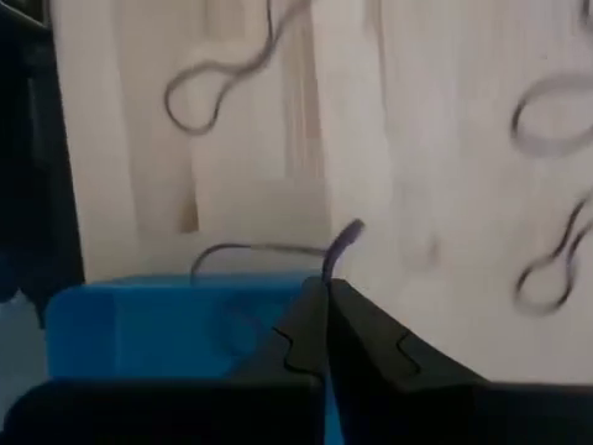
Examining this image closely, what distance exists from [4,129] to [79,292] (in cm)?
15.4

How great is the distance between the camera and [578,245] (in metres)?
0.276

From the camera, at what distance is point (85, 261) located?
29.5cm

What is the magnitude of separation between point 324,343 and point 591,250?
11.26 inches

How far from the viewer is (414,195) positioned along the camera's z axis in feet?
0.917

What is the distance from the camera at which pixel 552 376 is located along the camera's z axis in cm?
28.4

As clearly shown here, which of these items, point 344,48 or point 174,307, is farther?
point 174,307

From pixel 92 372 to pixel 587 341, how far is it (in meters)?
0.347

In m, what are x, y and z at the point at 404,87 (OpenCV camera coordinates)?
(0.074, -0.092, 0.274)

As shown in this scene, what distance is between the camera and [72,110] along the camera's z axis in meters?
0.286

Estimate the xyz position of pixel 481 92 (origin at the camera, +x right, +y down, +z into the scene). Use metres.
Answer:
(0.125, -0.088, 0.272)

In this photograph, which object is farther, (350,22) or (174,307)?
(174,307)

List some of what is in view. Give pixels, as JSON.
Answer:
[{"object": "dark rubber band", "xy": [336, 251]}]

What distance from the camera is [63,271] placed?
29.9 cm

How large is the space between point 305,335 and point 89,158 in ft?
0.897

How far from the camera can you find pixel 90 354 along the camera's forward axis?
270 mm

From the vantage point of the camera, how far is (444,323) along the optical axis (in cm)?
28.5
